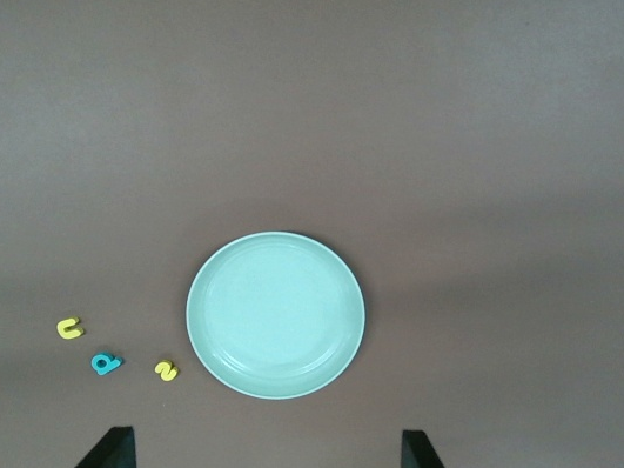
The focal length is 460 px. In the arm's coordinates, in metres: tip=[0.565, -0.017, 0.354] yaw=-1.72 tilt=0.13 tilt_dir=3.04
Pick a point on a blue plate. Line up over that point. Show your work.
Blue plate: at (274, 301)
Where the gripper would land: (287, 251)
Gap right in the image ≈ -0.015 m
Gap up in the image ≈ -0.059 m
Image right, in the arm's axes = (cos(yaw), sin(yaw)) = (cos(-1.72), sin(-1.72)) = (-0.149, -0.989)
Image up, in the arm's axes = (-sin(yaw), cos(yaw)) = (0.989, -0.149)
Move = gap right × image right + gap up × image up = -0.015 × (-0.149, -0.989) + (-0.059) × (0.989, -0.149) = (-0.056, 0.024) m
Goal = tip + move = (0.565, -0.017) + (-0.056, 0.024) = (0.509, 0.007) m
Distance to move = √((-0.056)² + 0.024²) = 0.061 m
Lined up before moving (within 0.02 m)? 0.061 ≥ 0.02, so no
